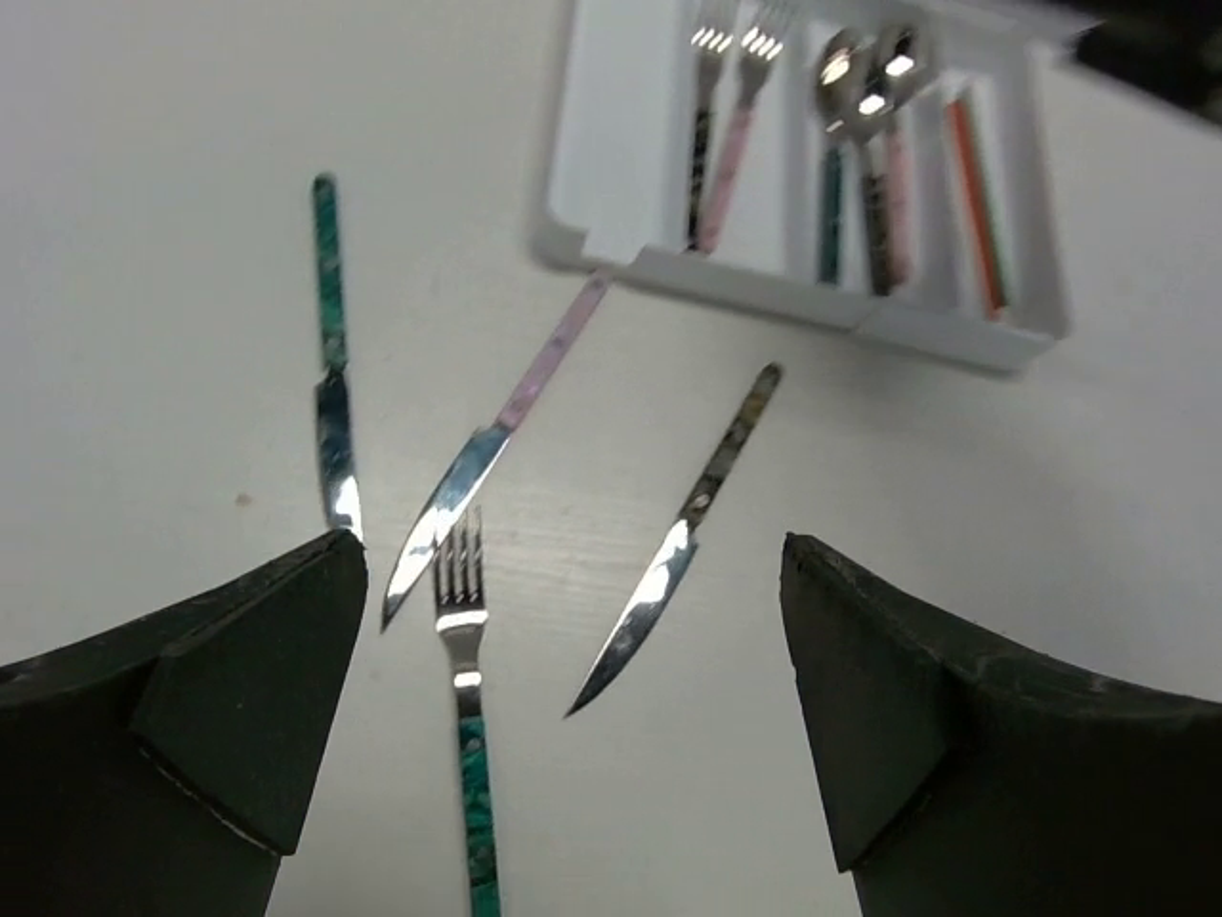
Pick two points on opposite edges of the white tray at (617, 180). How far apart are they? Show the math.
Real size ~ 34.7 cm
Edge pixels: (559, 115), (1049, 200)
Size in the image = sqrt((1049 - 559)**2 + (200 - 115)**2) = 497 px
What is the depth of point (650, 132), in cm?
48.5
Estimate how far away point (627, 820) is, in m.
0.36
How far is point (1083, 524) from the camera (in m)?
0.48
